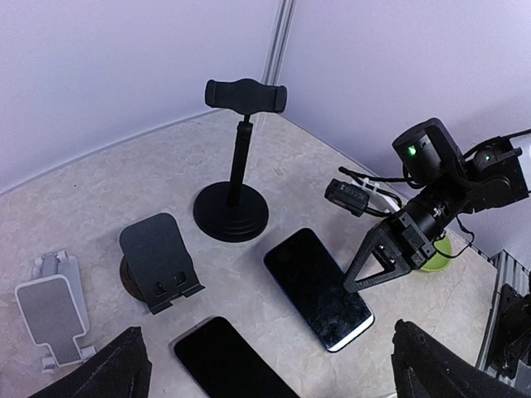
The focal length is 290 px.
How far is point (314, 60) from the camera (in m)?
0.66
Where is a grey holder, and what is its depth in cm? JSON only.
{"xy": [51, 300], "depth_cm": 22.4}
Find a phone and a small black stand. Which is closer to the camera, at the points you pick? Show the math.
Phone: pixel (301, 264), depth ≈ 33.7 cm
Small black stand: pixel (231, 211), depth ≈ 41.8 cm
Comparison: 33.7 < 41.8
Closer to the camera: phone
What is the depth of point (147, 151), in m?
0.51
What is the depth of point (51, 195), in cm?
38.3
